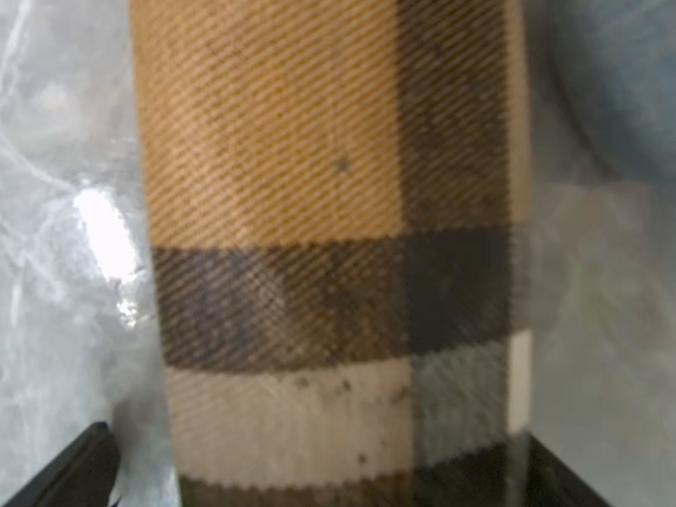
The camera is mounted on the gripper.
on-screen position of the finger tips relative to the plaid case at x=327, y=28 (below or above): Below.
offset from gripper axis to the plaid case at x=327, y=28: Right by 0.4 centimeters, up by 8.3 centimeters.
